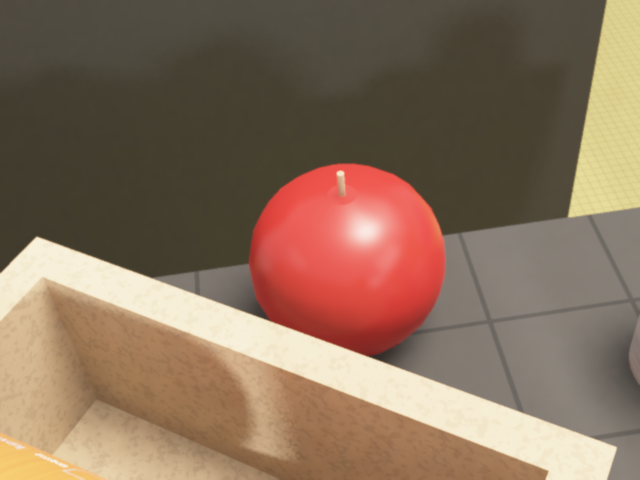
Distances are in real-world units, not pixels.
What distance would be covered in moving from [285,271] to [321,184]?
36mm

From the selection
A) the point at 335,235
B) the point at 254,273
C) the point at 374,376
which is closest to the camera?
the point at 374,376

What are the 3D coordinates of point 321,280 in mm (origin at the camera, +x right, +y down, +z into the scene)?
(1, 14, 308)

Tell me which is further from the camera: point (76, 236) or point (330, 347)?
point (76, 236)

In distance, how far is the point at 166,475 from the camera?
0.32 metres

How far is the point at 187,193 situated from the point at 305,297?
468mm

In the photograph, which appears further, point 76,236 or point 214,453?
point 76,236

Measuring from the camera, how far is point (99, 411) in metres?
0.34

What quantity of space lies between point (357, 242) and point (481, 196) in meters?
0.52

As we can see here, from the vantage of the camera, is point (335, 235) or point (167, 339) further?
point (335, 235)

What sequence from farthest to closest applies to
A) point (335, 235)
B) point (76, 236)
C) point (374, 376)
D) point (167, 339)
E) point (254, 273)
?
point (76, 236)
point (254, 273)
point (335, 235)
point (167, 339)
point (374, 376)

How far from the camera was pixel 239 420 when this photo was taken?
0.30 meters

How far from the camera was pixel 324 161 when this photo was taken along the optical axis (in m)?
0.76

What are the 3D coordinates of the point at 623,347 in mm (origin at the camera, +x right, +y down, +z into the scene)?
(120, 42, 348)

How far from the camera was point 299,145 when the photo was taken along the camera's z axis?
74.1cm

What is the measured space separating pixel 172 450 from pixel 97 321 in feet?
0.20

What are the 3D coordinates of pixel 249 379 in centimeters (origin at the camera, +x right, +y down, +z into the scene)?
(-2.2, 4.3, 27.5)

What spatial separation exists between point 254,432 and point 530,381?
0.11 m

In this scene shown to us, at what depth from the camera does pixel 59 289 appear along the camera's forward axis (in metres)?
0.29

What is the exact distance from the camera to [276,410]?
0.919 feet

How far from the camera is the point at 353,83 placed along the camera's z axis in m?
0.70

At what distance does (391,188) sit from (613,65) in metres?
1.68

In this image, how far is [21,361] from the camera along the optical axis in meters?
0.30
